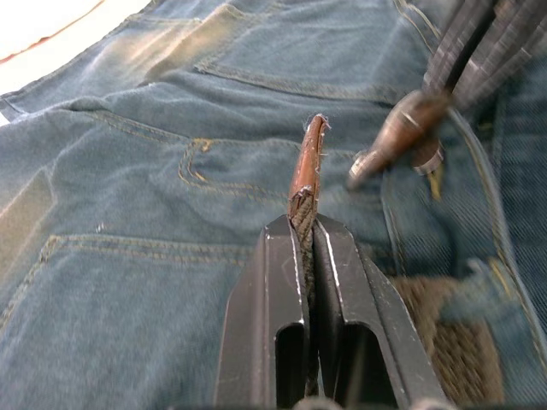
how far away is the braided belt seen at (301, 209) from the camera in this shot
The braided belt seen at (301, 209) sits about 86 mm away.
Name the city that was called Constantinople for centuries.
The city once called Constantinople is Istanbul.
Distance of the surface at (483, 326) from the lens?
Depth: 111 mm.
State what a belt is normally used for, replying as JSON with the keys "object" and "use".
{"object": "belt", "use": "holding up trousers or cinching clothing at the waist"}
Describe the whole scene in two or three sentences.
Faded blue denim with visible seams and stitching fills most of the view, with a bright white area in the upper left corner. In the foreground, dark gripper jaws pinch the worn brown tip of a braided strap. At the upper right, a blurred dark tool is near another brown piece, and a brown woven section shows at the lower right.
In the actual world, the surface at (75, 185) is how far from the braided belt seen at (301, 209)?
Just about 204 mm.
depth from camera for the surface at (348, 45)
I'd estimate 256 mm.
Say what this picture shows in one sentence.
A dark gripper holds the brown, leather-like tip of a woven strap above a piece of blue denim clothing.
